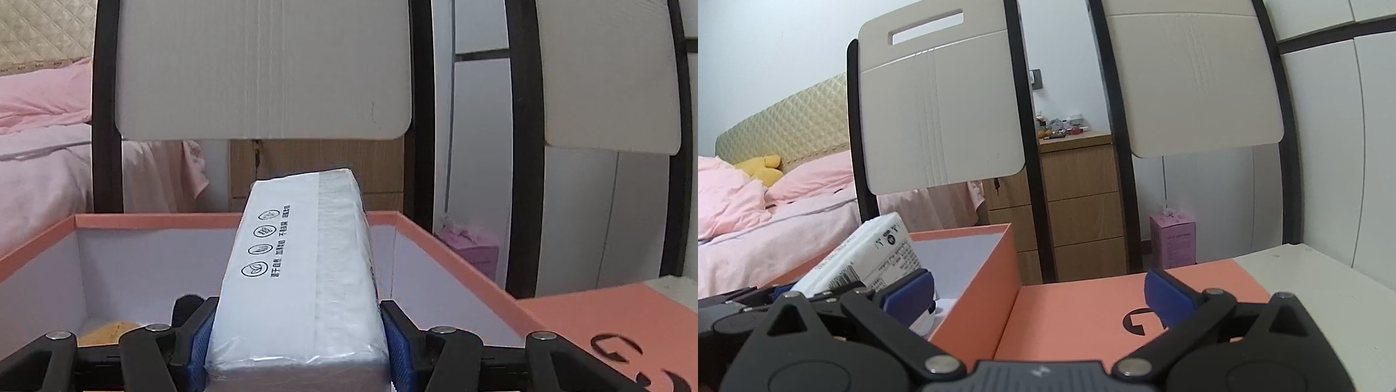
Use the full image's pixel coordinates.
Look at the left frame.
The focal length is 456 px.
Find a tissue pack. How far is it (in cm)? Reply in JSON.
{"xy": [299, 279], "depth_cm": 13.8}
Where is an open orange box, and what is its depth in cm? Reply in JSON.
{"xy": [4, 266], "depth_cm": 25.3}
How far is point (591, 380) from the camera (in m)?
0.074
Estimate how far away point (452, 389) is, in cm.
7.5
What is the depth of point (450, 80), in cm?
133.8
